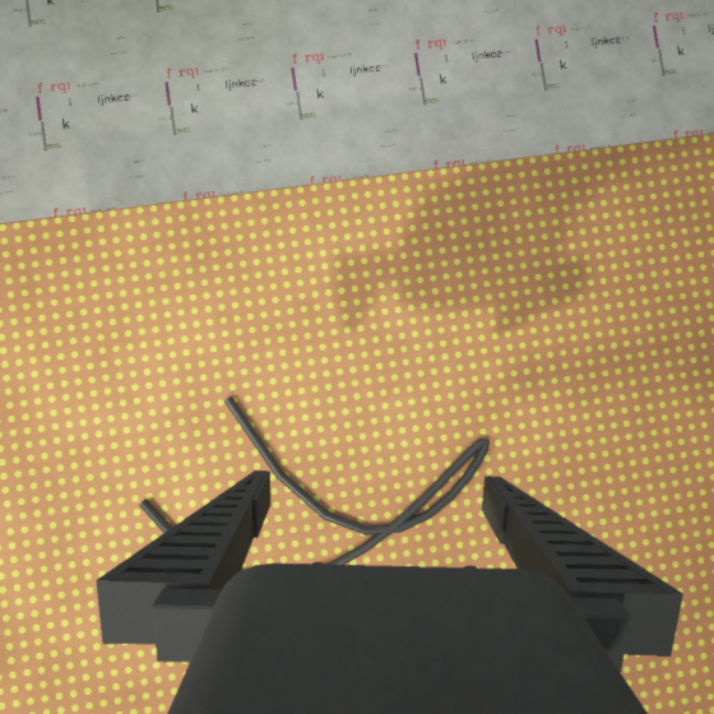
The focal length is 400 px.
[request] The spot at [15, 573] nearer to the lens than the spot at [384, 15]?
[reply] Yes.
[request] The spot at [444, 653] nearer to the lens than the spot at [191, 486]?
[reply] Yes.
[request] The spot at [466, 560] nearer to the lens than the spot at [9, 54]?
[reply] Yes.
[request] Where along the depth axis is the spot at [332, 301], counting from the camera? [mm]
[reply] Roughly 288 mm.
[request] Give me the direct distance from the spot at [15, 573] to the spot at [9, 54]. [mm]
[reply] Roughly 1417 mm.
